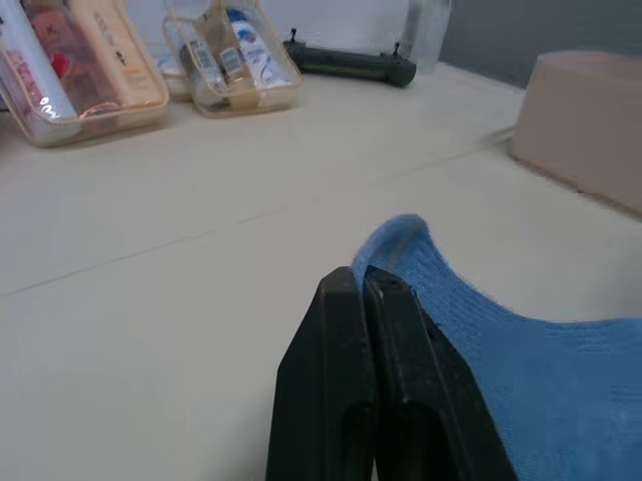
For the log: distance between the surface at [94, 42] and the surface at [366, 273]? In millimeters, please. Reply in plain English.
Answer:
They're about 381 mm apart.
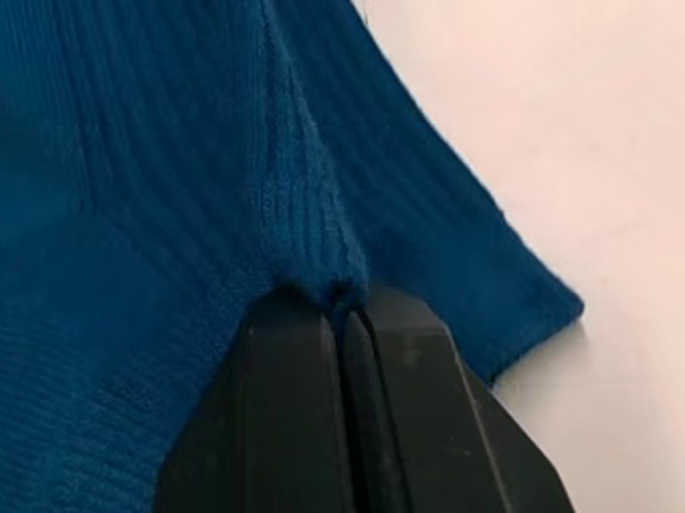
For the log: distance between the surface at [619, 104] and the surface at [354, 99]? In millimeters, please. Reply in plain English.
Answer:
They're about 48 mm apart.
